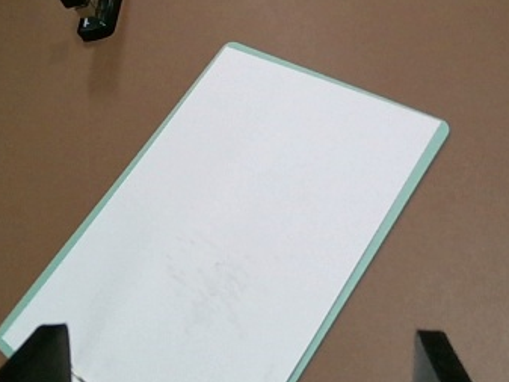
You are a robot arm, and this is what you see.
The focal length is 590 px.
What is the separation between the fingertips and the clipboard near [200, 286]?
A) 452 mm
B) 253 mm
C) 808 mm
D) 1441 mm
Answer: B
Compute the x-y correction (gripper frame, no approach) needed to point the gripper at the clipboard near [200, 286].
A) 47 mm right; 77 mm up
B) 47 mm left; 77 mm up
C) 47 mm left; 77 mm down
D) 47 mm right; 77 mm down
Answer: C
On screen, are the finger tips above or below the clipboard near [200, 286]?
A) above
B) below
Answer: B
